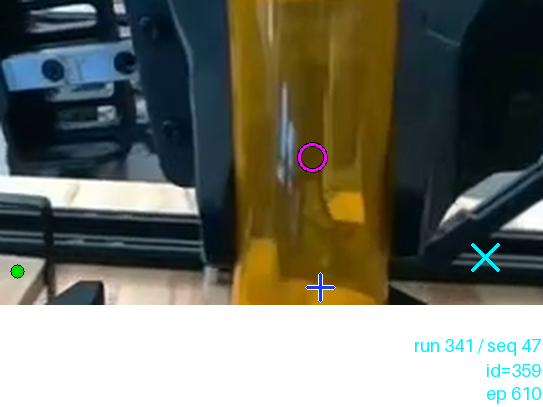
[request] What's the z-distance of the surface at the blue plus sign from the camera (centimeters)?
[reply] Approx. 8.9 centimetres
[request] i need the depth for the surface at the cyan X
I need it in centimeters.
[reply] Approx. 61.1 centimetres
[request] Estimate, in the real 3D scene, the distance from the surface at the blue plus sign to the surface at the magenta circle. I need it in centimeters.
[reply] Approx. 1.7 centimetres
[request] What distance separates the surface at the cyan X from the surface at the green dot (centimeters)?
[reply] Approx. 44.1 centimetres
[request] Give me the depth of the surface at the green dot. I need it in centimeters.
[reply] Approx. 29.9 centimetres
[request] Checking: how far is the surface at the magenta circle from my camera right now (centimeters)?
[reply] Approx. 8.9 centimetres
